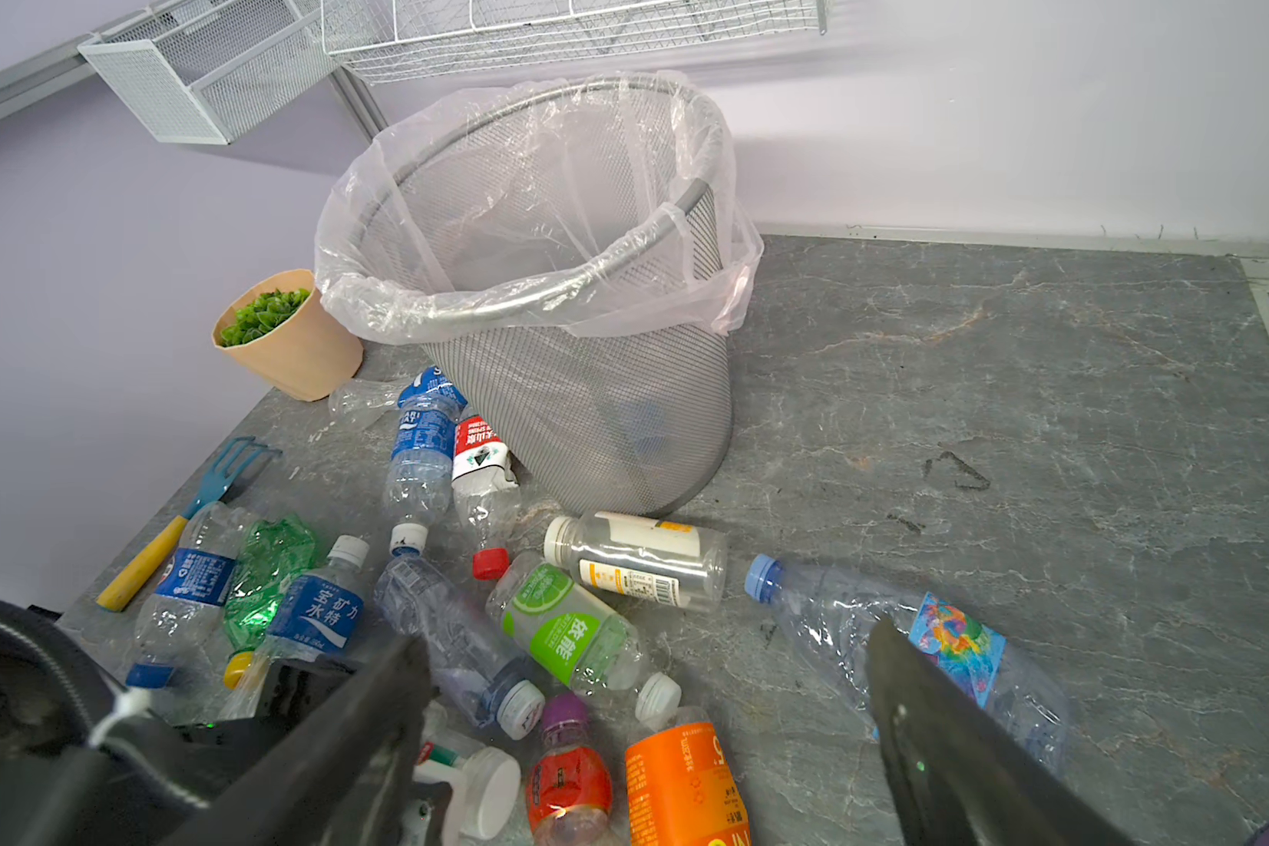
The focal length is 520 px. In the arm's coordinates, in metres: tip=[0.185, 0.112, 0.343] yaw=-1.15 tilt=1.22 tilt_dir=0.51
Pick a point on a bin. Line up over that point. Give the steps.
Bin: at (604, 403)
Where the gripper would land: (765, 814)
Gap right in the image ≈ -0.064 m
Gap up in the image ≈ 0.194 m
Image right, in the arm's axes = (cos(yaw), sin(yaw)) = (cos(-1.15), sin(-1.15)) = (0.408, -0.913)
Image up, in the arm's axes = (-sin(yaw), cos(yaw)) = (0.913, 0.408)
Move = gap right × image right + gap up × image up = -0.064 × (0.408, -0.913) + 0.194 × (0.913, 0.408) = (0.151, 0.138) m
Target = tip + move = (0.185, 0.112) + (0.151, 0.138) = (0.336, 0.250) m
Length of the move = √(0.151² + 0.138²) = 0.205 m
Lined up before moving (within 0.02 m)? 0.205 ≥ 0.02, so no
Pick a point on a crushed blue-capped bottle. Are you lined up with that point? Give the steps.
Crushed blue-capped bottle: at (820, 612)
Where the gripper would land: (765, 814)
Gap right in the image ≈ 0.057 m
Gap up in the image ≈ 0.097 m
Image right, in the arm's axes = (cos(yaw), sin(yaw)) = (cos(-1.15), sin(-1.15)) = (0.408, -0.913)
Image up, in the arm's axes = (-sin(yaw), cos(yaw)) = (0.913, 0.408)
Move = gap right × image right + gap up × image up = 0.057 × (0.408, -0.913) + 0.097 × (0.913, 0.408) = (0.112, -0.012) m
Target = tip + move = (0.185, 0.112) + (0.112, -0.012) = (0.297, 0.100) m
Length of the move = √(0.112² + (-0.012)²) = 0.113 m
Lined up (within 0.02 m)? 0.113 ≥ 0.02, so no
